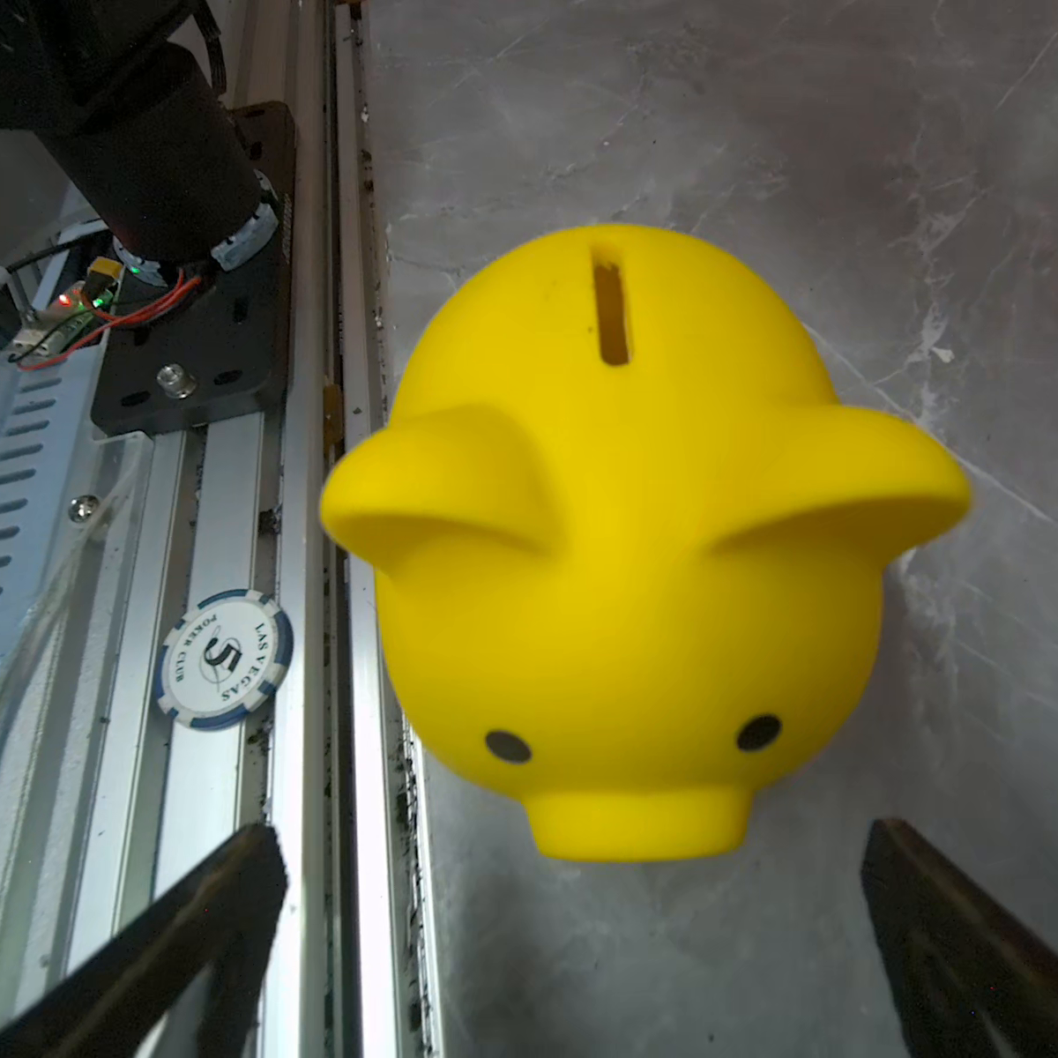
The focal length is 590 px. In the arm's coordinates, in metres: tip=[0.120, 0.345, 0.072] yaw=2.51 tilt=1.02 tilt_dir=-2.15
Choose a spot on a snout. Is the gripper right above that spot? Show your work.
Snout: at (638, 819)
Going straight down, the gripper lands at: (577, 855)
Error right in the image ≈ 0.010 m
Error up in the image ≈ 0.005 m
Image right, in the arm's axes = (cos(yaw), sin(yaw)) = (cos(2.51), sin(2.51)) = (-0.807, 0.590)
Image up, in the arm's axes = (-sin(yaw), cos(yaw)) = (-0.590, -0.807)
Move = error right × image right + error up × image up = 0.010 × (-0.807, 0.590) + 0.005 × (-0.590, -0.807) = (-0.011, 0.002) m
Target = tip + move = (0.120, 0.345) + (-0.011, 0.002) = (0.109, 0.347) m
Length of the move = √((-0.011)² + 0.002²) = 0.011 m
Lined up (within 0.02 m)? 0.011 < 0.02, so yes
